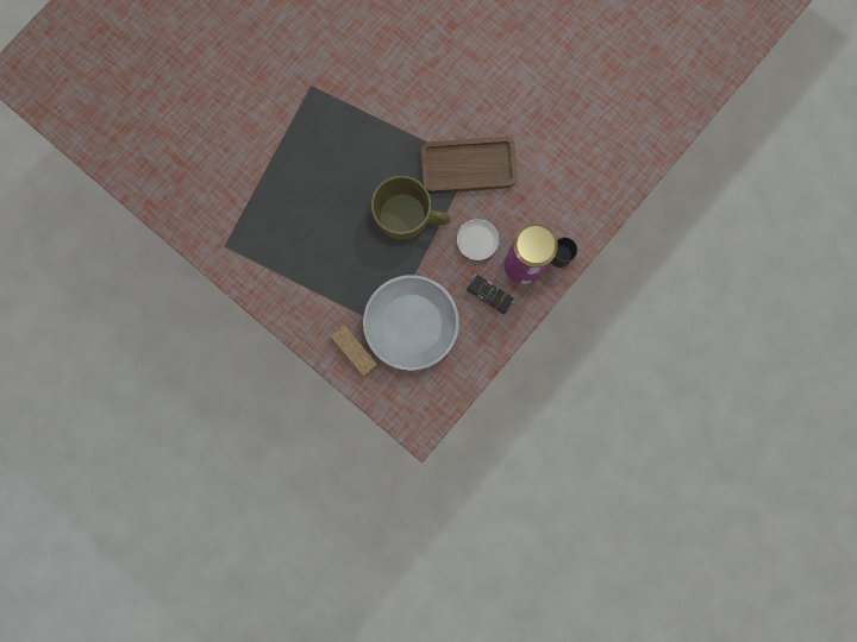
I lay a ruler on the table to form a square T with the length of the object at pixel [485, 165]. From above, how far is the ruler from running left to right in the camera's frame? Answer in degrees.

85°

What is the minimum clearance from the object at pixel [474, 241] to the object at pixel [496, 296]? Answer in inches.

0.8 inches

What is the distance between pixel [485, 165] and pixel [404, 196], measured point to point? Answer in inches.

4.6 inches

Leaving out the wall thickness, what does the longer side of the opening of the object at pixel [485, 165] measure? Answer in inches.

4.5 inches

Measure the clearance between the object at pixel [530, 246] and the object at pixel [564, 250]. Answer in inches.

0.3 inches

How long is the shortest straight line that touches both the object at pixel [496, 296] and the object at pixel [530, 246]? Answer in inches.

0.8 inches

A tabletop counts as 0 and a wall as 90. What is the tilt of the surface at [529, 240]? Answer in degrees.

0°

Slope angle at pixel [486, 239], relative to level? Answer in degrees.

1°

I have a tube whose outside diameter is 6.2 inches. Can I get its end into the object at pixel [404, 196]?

no

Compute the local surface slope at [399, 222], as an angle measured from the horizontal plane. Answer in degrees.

0°

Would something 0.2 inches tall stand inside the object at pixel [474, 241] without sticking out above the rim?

yes

